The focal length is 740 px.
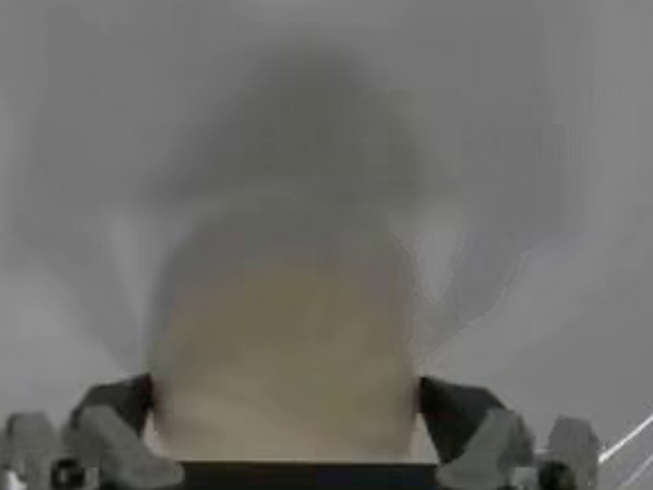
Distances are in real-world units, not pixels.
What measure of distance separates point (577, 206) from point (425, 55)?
0.244 feet

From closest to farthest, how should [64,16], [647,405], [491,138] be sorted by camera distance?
[64,16]
[491,138]
[647,405]

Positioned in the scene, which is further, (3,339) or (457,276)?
(457,276)

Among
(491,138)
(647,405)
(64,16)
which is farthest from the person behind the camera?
(647,405)

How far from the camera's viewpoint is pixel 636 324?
0.27 m

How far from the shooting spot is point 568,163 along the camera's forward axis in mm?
259

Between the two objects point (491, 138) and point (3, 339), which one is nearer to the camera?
point (3, 339)

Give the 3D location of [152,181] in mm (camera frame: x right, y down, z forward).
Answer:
(-56, -20, 232)

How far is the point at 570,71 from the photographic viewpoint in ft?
0.83

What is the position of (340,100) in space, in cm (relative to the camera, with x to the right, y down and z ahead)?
(0.4, -4.7, 24.1)

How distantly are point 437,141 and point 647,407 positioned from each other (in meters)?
0.12

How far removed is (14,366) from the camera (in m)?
0.23

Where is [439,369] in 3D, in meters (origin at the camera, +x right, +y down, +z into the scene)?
(0.038, 0.042, 0.261)

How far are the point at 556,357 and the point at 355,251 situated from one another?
0.08 metres

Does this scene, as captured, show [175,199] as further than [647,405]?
No

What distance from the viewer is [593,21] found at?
0.824 feet

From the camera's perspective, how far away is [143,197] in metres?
0.23

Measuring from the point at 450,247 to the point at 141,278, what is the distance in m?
0.10

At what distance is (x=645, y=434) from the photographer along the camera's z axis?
0.28 metres

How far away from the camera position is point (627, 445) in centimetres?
28.0

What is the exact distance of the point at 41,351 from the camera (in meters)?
0.23

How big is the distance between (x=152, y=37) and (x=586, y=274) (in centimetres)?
16.7

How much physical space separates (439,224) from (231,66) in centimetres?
8.7
